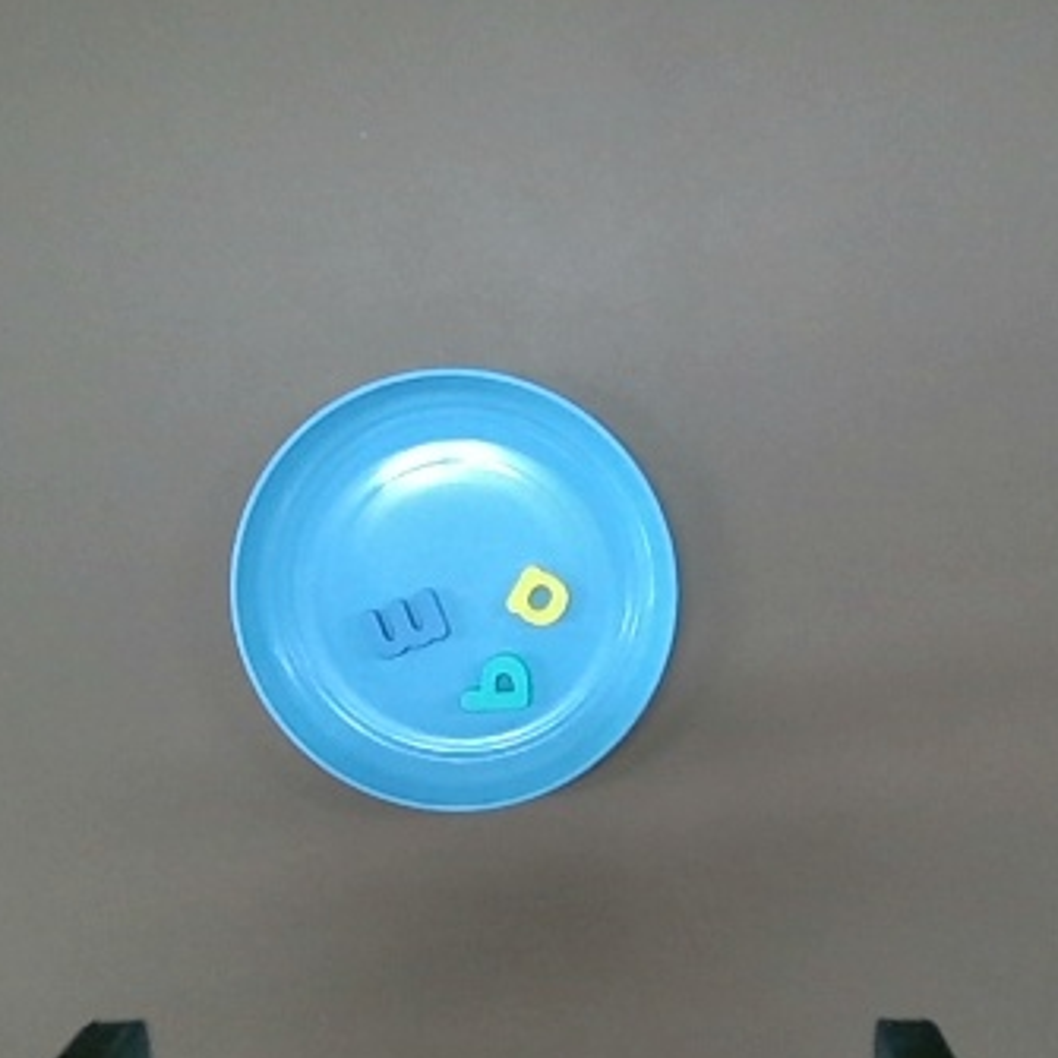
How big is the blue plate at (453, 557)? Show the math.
Actual size ~ 19.6 cm
Opposite edges: (235, 590), (677, 590)
Apparent size = 677 - 235 = 442 px
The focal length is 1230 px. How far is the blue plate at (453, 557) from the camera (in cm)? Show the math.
Distance = focal length * actual size / apparent size = 1230 * 19.6 / 442 = 54.5 cm
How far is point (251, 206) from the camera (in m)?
0.547
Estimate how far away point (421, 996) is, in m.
0.586
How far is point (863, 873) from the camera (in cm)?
58.3
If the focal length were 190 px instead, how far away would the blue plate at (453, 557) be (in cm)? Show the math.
Distance = focal length * actual size / apparent size = 190 * 19.6 / 442 = 8.4 cm
